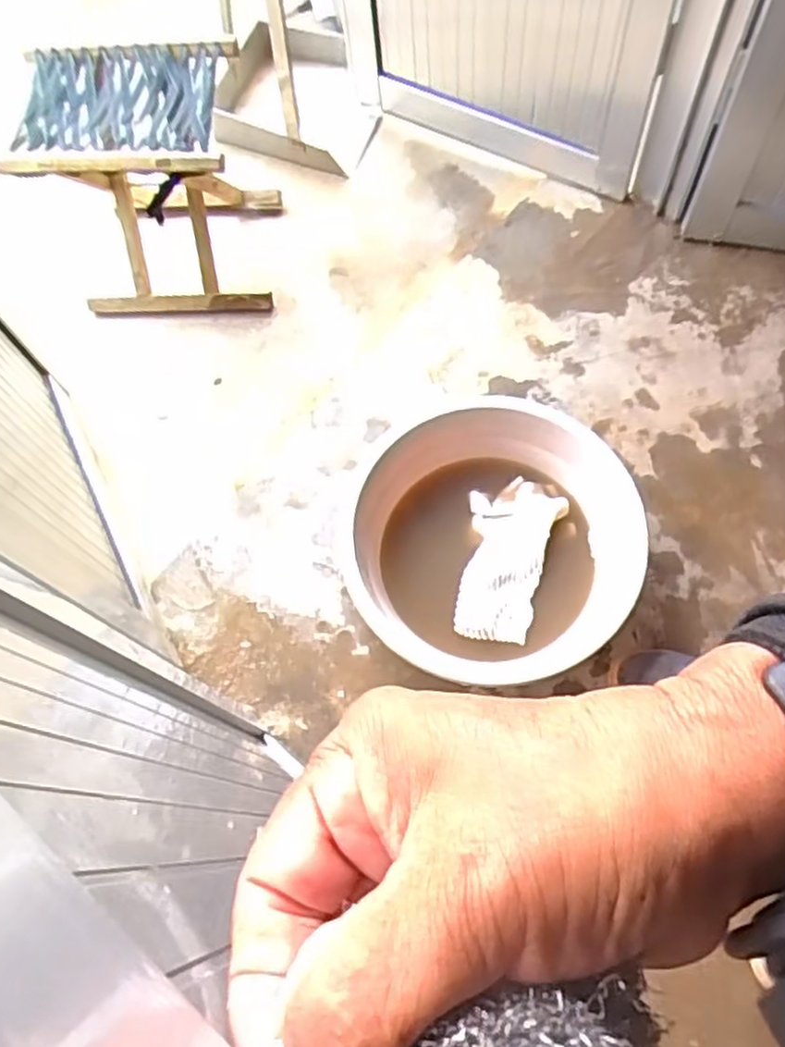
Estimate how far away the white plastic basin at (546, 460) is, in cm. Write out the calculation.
Opposite edges: (338, 543), (649, 543)
True size ≈ 40.7 cm
Apparent size = 649 - 338 = 311 px
Focal length ≈ 740 px
Depth = focal length · true size / apparent size = 740 · 40.7 / 311 = 96.8 cm
